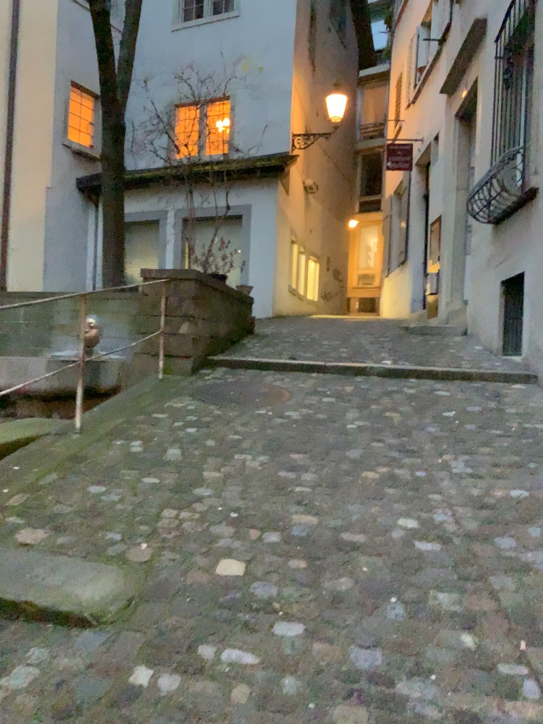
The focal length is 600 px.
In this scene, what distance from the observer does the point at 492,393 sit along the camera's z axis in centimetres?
447

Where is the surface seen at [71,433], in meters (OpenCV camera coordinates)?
(-1.14, 0.45, 3.44)

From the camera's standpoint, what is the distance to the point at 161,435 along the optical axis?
344cm

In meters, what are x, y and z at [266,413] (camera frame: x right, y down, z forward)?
(-0.03, 0.38, 3.95)

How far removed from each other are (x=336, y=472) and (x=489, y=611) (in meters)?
1.15

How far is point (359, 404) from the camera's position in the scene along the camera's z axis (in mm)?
4219

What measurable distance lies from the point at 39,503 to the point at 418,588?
1.56m

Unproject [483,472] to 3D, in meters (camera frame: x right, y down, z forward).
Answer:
(1.09, 0.60, 3.09)

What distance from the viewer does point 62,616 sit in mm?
1893

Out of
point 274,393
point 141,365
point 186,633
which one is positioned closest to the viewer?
point 186,633

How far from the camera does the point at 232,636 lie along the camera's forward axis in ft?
5.96

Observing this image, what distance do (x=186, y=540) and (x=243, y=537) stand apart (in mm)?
220

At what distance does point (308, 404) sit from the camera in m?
4.17

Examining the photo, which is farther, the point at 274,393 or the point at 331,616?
the point at 274,393

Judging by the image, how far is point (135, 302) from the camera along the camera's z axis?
493cm

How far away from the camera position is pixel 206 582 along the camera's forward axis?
207 cm

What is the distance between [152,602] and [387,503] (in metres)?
1.20

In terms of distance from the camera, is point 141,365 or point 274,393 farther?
point 141,365

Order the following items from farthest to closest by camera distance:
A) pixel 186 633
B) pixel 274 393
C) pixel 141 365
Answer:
1. pixel 141 365
2. pixel 274 393
3. pixel 186 633

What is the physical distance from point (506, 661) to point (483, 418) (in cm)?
236

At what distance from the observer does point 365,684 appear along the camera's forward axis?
165 cm

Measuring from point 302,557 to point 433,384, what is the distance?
2762mm
